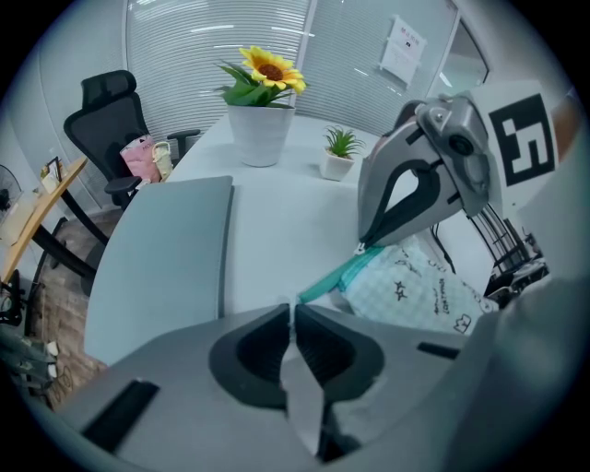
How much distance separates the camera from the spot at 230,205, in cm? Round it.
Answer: 16 centimetres
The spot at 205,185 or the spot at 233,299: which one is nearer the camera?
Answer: the spot at 233,299
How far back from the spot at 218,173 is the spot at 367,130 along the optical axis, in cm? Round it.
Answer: 72 centimetres
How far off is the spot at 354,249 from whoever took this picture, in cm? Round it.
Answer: 15 centimetres
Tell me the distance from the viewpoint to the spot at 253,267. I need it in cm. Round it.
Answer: 12 centimetres
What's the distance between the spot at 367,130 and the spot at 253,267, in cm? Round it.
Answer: 137 centimetres
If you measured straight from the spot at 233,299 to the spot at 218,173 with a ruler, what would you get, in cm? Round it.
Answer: 19 centimetres
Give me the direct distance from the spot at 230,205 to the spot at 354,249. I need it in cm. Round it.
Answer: 16 centimetres
